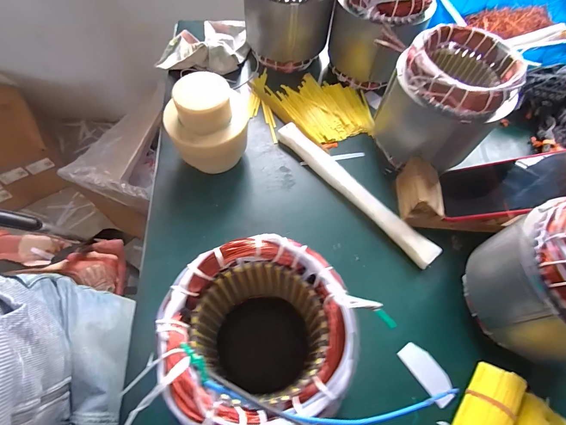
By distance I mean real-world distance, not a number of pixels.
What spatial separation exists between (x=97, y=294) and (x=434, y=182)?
0.573 metres

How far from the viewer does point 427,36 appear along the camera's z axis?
0.407 m

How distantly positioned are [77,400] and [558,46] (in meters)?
0.976

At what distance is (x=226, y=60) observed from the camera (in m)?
0.557

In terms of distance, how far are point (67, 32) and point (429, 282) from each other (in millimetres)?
1456

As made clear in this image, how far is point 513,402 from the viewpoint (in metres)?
0.315

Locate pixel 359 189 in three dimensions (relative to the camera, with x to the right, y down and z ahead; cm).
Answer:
(11.7, -3.4, 46.7)

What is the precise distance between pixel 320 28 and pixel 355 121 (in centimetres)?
20.0

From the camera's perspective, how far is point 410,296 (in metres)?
0.406

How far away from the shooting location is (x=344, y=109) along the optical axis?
55.0cm

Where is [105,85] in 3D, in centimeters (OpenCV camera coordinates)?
(-75.3, -53.8, 130.5)

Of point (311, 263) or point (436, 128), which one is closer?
point (311, 263)

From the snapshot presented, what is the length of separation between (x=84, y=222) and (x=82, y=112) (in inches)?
20.67

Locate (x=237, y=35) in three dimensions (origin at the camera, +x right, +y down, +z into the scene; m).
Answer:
(-0.091, -0.355, 0.618)

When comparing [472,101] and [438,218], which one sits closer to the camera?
[472,101]

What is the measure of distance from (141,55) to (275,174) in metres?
1.085

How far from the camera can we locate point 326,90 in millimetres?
567

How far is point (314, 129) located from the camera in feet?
1.703

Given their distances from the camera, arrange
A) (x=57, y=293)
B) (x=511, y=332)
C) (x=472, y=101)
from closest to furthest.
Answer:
1. (x=511, y=332)
2. (x=472, y=101)
3. (x=57, y=293)

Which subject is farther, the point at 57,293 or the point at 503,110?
the point at 57,293

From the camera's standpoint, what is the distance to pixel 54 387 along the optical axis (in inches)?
14.55

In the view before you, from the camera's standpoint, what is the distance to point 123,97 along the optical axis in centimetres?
135.1

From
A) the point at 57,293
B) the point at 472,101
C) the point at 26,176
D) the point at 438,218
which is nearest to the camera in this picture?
the point at 472,101
